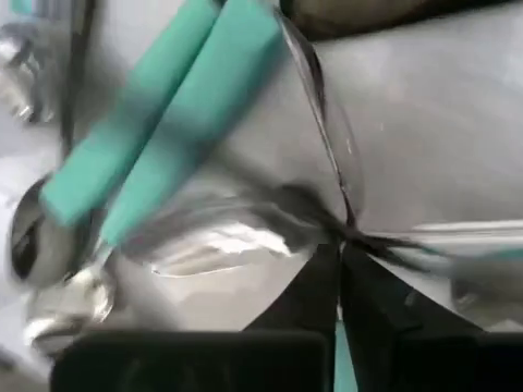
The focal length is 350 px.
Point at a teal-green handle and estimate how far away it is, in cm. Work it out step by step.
Pixel: (99, 162)
Endpoints: (116, 97), (155, 126)
Span in pixels = √((155 − 116)² + (126 − 97)²) = 49 px
Physical span ≈ 1.7 cm
Depth = focal length × physical span / span in pixels = 350 × 1.7 / 49 = 12.1 cm
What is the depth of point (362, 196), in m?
0.115
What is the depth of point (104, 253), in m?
0.164
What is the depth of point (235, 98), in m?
0.111
